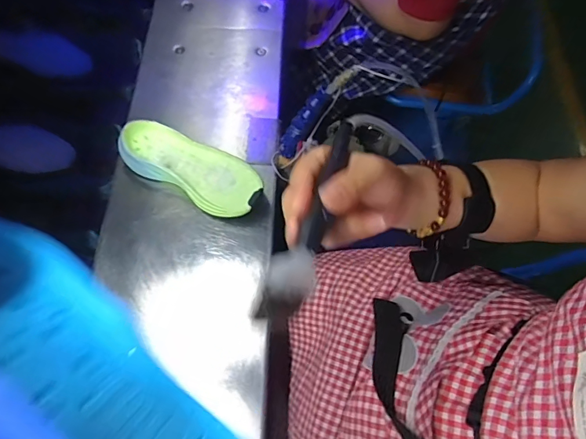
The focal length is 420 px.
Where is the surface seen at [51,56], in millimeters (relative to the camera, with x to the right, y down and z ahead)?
(-429, -291, 773)

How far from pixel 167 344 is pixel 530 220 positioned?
0.448 m

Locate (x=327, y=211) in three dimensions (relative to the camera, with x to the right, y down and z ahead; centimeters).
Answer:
(2.1, -0.5, 25.5)

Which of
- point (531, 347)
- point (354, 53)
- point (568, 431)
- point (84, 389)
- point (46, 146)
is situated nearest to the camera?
point (84, 389)

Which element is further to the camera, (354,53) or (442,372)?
(354,53)

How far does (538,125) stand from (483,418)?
5.067 feet

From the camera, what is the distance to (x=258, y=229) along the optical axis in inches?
23.83

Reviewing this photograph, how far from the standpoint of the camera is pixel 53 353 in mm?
207

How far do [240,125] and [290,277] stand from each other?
486 millimetres

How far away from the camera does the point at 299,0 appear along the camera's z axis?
1014mm

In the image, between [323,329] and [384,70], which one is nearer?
[323,329]

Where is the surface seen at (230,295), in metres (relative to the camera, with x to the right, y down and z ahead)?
(-0.084, 0.104, 0.581)

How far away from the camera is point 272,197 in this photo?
62.6 centimetres

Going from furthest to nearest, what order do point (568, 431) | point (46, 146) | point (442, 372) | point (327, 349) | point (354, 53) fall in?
point (354, 53) > point (46, 146) > point (327, 349) > point (442, 372) > point (568, 431)

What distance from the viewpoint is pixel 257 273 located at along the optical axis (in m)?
0.588

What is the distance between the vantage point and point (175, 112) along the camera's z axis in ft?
2.297

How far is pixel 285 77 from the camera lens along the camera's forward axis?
1.120 m

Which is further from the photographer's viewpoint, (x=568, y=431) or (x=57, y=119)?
(x=57, y=119)

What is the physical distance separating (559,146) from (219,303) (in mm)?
1619

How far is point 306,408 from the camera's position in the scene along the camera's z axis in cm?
54.5

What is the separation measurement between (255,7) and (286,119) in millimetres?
384

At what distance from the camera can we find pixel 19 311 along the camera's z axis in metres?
0.210

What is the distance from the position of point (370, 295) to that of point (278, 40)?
48.2 cm
